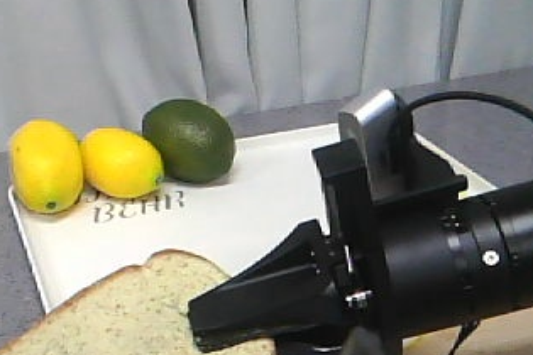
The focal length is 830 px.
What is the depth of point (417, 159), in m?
0.400
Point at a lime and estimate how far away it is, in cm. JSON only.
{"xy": [192, 137], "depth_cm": 69.0}
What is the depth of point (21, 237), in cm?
66.0
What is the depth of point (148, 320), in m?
0.394
